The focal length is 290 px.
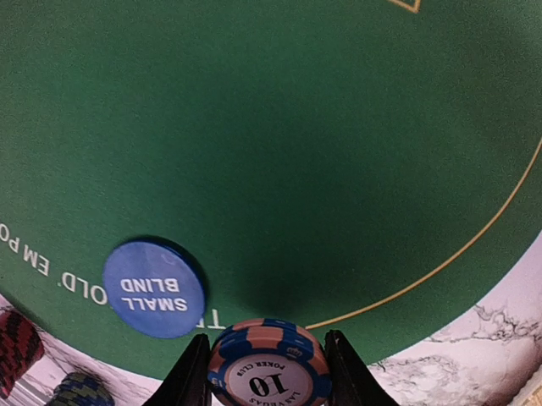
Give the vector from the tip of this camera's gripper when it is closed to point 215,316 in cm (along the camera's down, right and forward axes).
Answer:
(-0.1, -2.3, 2.7)

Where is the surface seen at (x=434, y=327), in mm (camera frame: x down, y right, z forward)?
(64, 86, 121)

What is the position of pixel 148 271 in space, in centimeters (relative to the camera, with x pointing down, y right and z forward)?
(3.0, -4.8, 11.3)

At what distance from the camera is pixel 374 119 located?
0.337ft

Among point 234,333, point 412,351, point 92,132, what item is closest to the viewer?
point 234,333

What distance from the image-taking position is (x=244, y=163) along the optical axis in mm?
107

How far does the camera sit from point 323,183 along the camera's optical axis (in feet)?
0.355

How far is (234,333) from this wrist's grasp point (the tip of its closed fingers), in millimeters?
20

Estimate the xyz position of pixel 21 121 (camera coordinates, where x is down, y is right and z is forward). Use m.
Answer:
(-0.039, -0.119, 0.105)

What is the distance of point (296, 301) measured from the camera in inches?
4.66

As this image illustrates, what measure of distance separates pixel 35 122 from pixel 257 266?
124mm

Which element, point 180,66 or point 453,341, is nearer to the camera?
point 180,66

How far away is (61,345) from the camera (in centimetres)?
13.4

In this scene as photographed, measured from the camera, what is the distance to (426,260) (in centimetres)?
11.4

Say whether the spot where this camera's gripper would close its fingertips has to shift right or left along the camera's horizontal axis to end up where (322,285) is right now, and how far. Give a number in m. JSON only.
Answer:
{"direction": "right", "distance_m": 0.023}

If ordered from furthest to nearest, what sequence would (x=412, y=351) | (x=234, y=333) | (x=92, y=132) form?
(x=412, y=351)
(x=92, y=132)
(x=234, y=333)

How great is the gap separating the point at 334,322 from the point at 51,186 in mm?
145

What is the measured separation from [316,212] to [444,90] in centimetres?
7.5

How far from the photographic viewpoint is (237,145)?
10.6 cm

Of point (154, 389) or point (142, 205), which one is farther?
point (154, 389)

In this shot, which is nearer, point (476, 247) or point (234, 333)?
point (234, 333)

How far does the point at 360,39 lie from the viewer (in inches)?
3.79

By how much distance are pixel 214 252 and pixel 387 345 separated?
3.78 inches

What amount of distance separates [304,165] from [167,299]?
79mm

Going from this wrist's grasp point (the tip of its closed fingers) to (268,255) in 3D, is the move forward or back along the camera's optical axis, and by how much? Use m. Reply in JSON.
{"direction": "forward", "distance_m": 0.021}

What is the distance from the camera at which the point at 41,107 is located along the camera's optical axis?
0.341 ft
